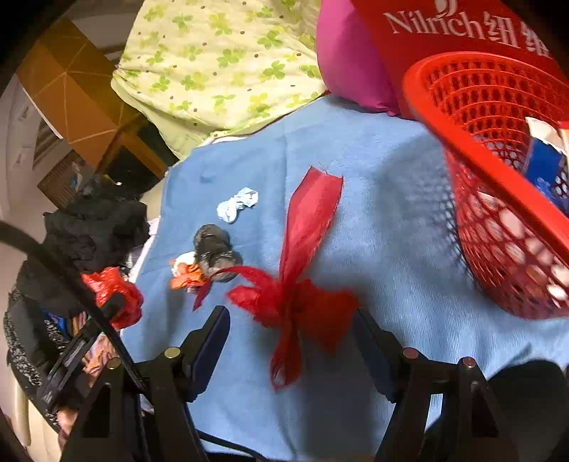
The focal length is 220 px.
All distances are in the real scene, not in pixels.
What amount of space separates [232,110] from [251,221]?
0.674 metres

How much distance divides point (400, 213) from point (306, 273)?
0.115 metres

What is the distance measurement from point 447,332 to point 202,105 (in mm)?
1036

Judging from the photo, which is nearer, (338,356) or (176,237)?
(338,356)

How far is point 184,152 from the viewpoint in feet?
3.320

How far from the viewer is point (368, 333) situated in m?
0.086

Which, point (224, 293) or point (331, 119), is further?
point (331, 119)

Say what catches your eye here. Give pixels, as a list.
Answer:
- red basket (498,185)
- knotted bag (295,302)

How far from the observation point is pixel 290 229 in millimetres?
166

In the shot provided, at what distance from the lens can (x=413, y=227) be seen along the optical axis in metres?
0.182

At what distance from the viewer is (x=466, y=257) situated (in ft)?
0.440

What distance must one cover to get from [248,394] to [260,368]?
0.031 metres

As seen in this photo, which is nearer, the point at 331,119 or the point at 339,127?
the point at 339,127

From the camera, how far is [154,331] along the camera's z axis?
335 millimetres

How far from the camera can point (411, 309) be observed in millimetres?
147

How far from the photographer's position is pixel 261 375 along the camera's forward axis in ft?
0.608

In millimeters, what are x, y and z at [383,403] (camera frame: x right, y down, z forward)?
(72, 116, 123)

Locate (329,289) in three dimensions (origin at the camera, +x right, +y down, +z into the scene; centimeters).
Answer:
(3.9, 3.6, 19.8)
